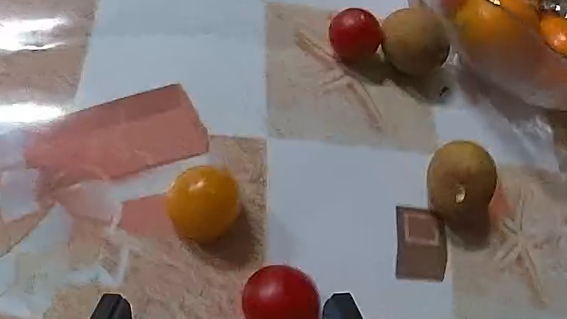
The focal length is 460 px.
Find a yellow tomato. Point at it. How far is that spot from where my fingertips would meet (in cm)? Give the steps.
Where the fingertips would meet: pixel (227, 305), depth: about 13.1 cm
Yellow tomato: pixel (203, 202), depth: about 12.7 cm
Forward = object depth - fingertip depth = 12.7 - 13.1 = -0.4 cm
Right of the fingertips: about -0.6 cm
Down from the fingertips: about -3.0 cm
Distance = sqrt(forward^2 + right^2 + down^2) = sqrt((-0.4)^2 + (-0.6)^2 + (-3.0)^2) = 3.1 cm
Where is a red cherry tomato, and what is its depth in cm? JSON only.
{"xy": [280, 301], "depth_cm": 12.0}
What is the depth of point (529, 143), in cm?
16.7
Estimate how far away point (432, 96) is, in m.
0.17
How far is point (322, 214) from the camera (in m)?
0.15
